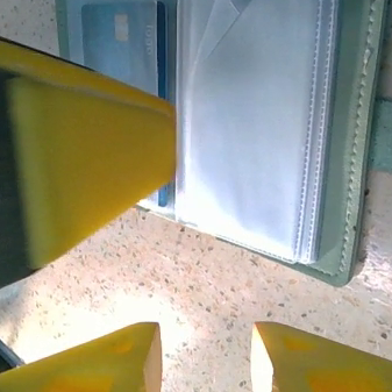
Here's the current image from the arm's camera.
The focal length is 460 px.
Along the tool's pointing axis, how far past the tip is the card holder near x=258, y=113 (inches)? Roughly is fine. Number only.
3
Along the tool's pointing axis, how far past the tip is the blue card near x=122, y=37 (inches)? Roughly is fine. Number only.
5
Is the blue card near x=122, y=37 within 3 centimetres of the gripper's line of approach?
Nope
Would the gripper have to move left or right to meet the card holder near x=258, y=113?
right
